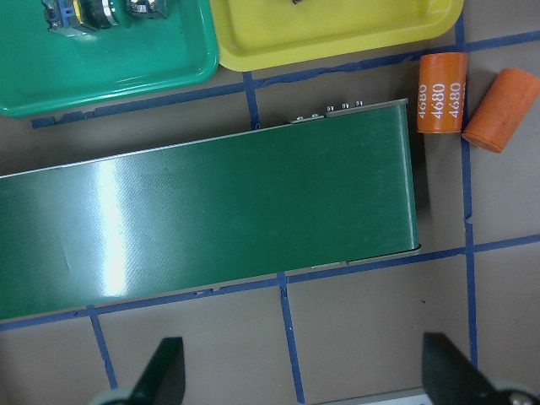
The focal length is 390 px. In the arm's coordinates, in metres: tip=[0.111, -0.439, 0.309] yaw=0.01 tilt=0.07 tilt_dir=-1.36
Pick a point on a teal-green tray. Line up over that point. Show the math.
Teal-green tray: pixel (51, 72)
Going straight down, the gripper lands at: (280, 217)
Gap right in the picture ~ -0.244 m
Gap up in the picture ~ 0.155 m
Picture right, in the arm's axes = (cos(yaw), sin(yaw)) = (cos(0.01), sin(0.01)) = (1.000, 0.010)
Picture up, in the arm's axes = (-sin(yaw), cos(yaw)) = (-0.010, 1.000)
Move = gap right * picture right + gap up * picture up = -0.244 * (1.000, 0.010) + 0.155 * (-0.010, 1.000) = (-0.246, 0.153) m
Target = tip + move = (0.111, -0.439) + (-0.246, 0.153) = (-0.135, -0.286) m
Distance to move = sqrt((-0.246)**2 + 0.153**2) = 0.290 m
Lined up before the move (within 0.02 m)? 0.290 >= 0.02, so no
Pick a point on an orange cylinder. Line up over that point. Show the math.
Orange cylinder: pixel (515, 90)
Going straight down, the gripper lands at: (280, 217)
Gap right in the picture ~ 0.253 m
Gap up in the picture ~ 0.124 m
Picture right, in the arm's axes = (cos(yaw), sin(yaw)) = (cos(0.01), sin(0.01)) = (1.000, 0.010)
Picture up, in the arm's axes = (-sin(yaw), cos(yaw)) = (-0.010, 1.000)
Move = gap right * picture right + gap up * picture up = 0.253 * (1.000, 0.010) + 0.124 * (-0.010, 1.000) = (0.252, 0.127) m
Target = tip + move = (0.111, -0.439) + (0.252, 0.127) = (0.363, -0.312) m
Distance to move = sqrt(0.252**2 + 0.127**2) = 0.282 m
Lined up before the move (within 0.02 m)? 0.282 >= 0.02, so no
